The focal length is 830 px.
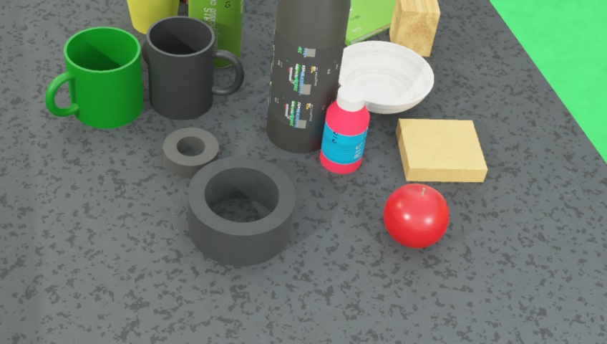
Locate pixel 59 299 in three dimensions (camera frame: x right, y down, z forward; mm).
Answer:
(-232, 121, 784)

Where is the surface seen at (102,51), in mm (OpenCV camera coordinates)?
(-236, -141, 973)

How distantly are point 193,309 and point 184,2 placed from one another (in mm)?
509

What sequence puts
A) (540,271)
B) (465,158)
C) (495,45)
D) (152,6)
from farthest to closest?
(495,45)
(152,6)
(465,158)
(540,271)

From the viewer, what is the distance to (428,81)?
1018 mm

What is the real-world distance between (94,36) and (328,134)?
0.970ft

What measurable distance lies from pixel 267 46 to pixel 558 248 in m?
0.454

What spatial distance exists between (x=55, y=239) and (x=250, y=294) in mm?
207

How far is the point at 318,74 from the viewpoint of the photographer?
34.41 inches

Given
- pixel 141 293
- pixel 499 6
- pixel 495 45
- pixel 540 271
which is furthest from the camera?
pixel 499 6

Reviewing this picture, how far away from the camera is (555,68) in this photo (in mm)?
2471

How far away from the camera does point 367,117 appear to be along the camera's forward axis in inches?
35.40

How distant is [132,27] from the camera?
109.1 cm

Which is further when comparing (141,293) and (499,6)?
(499,6)

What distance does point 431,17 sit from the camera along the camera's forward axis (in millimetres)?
1063

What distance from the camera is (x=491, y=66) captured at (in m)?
1.107

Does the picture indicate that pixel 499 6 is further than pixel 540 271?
Yes

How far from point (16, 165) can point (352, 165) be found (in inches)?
14.56

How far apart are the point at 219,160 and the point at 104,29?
0.734 feet

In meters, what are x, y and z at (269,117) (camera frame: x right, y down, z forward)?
(-0.039, -0.063, 0.948)

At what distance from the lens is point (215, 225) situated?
804mm

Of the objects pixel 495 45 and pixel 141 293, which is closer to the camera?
pixel 141 293

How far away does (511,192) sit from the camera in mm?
943
